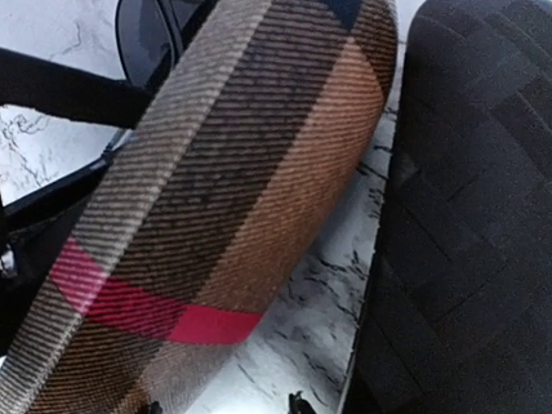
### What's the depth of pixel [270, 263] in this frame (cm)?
Approximately 9.1 cm.

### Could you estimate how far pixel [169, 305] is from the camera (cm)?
Approximately 7.6 cm.

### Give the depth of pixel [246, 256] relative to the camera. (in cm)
Around 8.3 cm.

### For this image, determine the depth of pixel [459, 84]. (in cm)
10.0 cm, roughly.

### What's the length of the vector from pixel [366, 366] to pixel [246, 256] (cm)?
3.8 cm

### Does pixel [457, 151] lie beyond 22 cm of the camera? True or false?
False

